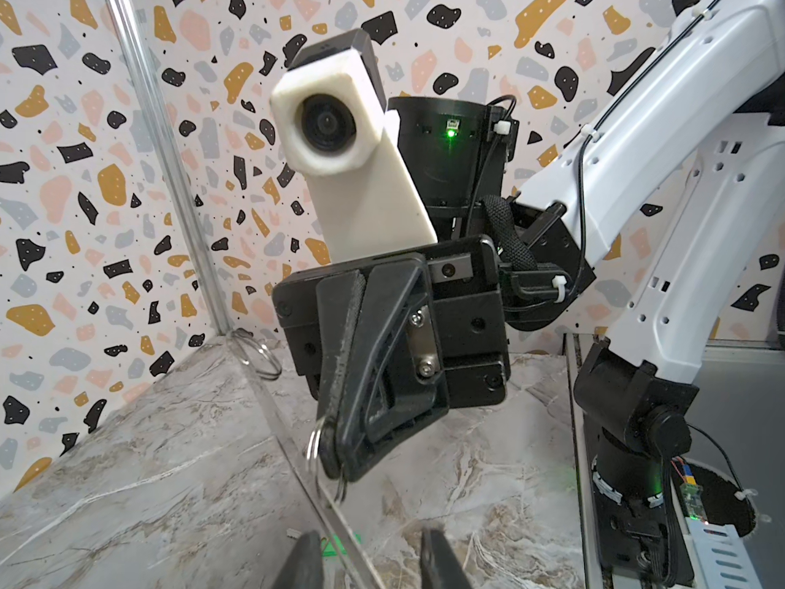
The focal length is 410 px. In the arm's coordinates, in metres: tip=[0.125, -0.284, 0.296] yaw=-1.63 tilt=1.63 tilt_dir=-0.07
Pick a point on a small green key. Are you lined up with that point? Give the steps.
Small green key: at (333, 550)
Where the gripper would land if it went straight down: below the image
Offset right in the image ≈ -0.077 m
Offset up in the image ≈ 0.231 m
Image right, in the arm's axes = (cos(yaw), sin(yaw)) = (cos(-1.63), sin(-1.63)) = (-0.059, -0.998)
Image up, in the arm's axes = (-sin(yaw), cos(yaw)) = (0.998, -0.059)
Move = offset right · image right + offset up · image up = -0.077 · (-0.059, -0.998) + 0.231 · (0.998, -0.059) = (0.235, 0.063) m
New position = tip + move = (0.125, -0.284) + (0.235, 0.063) = (0.360, -0.221) m
Length of the move = √(0.235² + 0.063²) = 0.243 m
Lined up (within 0.02 m)? 0.243 ≥ 0.02, so no
